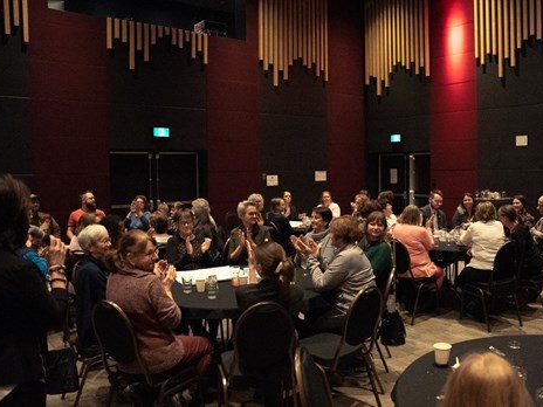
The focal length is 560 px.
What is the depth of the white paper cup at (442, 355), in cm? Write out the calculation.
Edge pixels: (442, 342), (442, 366)
True size: about 11.4 cm
Size in pixels = 366 - 342 = 24 px
Distance from the camera = focal length * true size / size in pixels = 560 * 11.4 / 24 = 266.0 cm
